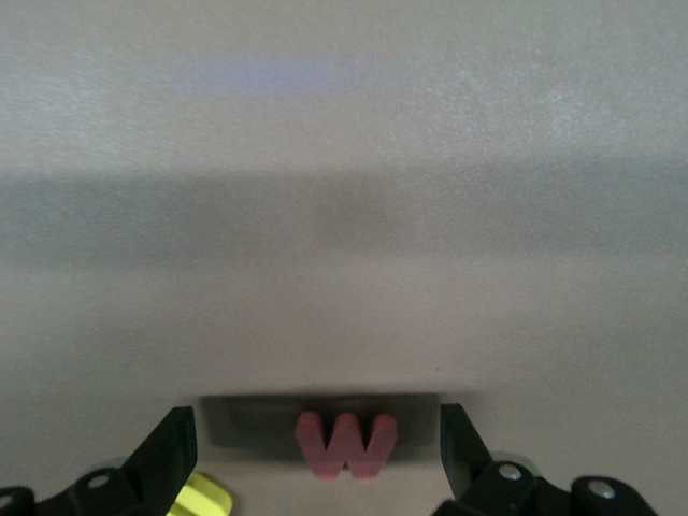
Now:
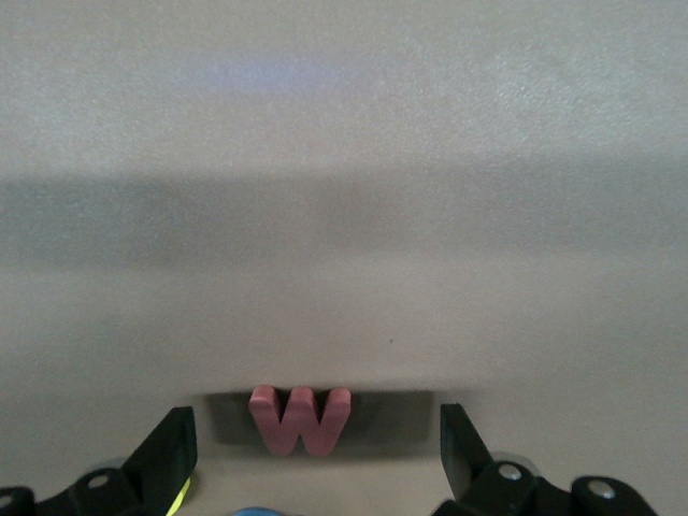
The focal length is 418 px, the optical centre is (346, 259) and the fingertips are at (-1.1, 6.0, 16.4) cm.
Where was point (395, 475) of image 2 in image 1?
[399, 479]
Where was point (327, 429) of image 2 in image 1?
[338, 437]
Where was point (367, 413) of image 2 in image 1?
[371, 416]
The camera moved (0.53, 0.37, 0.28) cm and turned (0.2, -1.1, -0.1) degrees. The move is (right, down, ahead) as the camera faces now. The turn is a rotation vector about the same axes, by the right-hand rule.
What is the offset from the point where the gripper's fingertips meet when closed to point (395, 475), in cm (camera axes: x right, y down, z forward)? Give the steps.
Match in image 1: (399, 479)
Lens distortion: small
With the camera's turn undone = (399, 479) rotated by (-0.2, 1.1, 0.1) degrees = (407, 482)
Shift in x = 407 - 395 = 12 px
Pixels from centre = 407 - 346 = 61 px
Depth = (focal length × move right - pixels from centre × move ahead) / shift = (418 × 0.53 - 61 × 0.28) / 12 = (221.54 - 17.08) / 12 = 204.46 / 12 = 17.0 cm
Right of the camera = (x - centre x) × depth / focal length = (395 - 346) × 17.0 / 418 = 2.0 cm
Down from the camera = (y - centre y) × depth / focal length = (475 - 259) × 17.0 / 418 = 8.8 cm
From the fingertips = (right, down, depth) - fingertips = (2.0, 8.8, 17.0) - (-1.1, 6.0, 16.4) = (3.1, 2.8, 0.6) cm
Would the fingertips close on that exact spot? no
